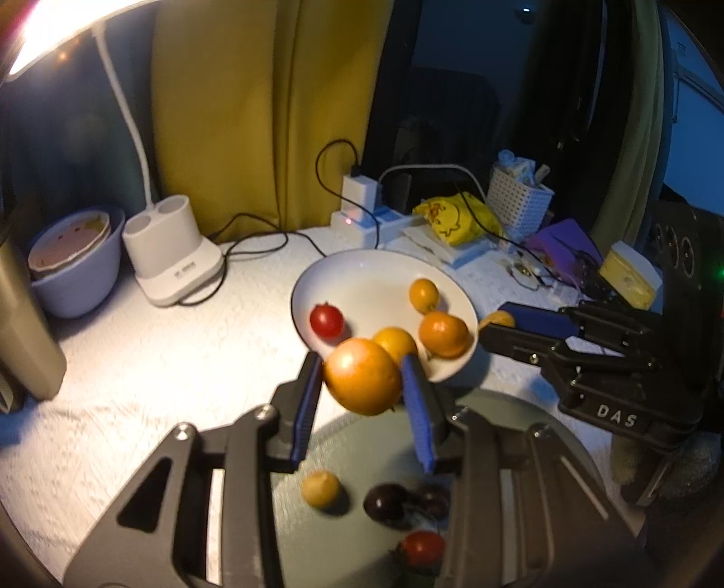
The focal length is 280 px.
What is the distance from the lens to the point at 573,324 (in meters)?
0.139

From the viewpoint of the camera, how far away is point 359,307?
10.93 inches

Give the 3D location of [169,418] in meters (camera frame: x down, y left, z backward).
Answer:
(0.096, 0.146, -0.159)

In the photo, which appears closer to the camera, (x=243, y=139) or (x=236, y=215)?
(x=243, y=139)

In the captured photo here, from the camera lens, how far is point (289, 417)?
3.03 inches

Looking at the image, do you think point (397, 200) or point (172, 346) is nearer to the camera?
point (172, 346)

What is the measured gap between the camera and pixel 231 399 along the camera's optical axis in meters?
0.187

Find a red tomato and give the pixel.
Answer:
[423,547]

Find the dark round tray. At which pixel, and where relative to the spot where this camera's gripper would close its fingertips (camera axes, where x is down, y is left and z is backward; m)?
[514,408], offset (0.071, -0.141, -0.078)

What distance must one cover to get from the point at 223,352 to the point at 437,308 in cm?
21.6

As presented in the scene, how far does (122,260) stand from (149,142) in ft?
0.490

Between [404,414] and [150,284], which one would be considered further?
[150,284]

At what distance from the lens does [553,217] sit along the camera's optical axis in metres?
0.474

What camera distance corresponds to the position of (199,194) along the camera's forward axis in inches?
11.15

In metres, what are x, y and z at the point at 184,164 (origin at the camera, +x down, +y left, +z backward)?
(-0.147, 0.202, -0.247)

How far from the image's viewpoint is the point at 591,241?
428 mm

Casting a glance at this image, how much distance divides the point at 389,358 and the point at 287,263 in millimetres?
239

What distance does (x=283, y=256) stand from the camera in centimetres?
33.7

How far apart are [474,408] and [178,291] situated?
0.998 ft

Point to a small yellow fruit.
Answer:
[320, 489]
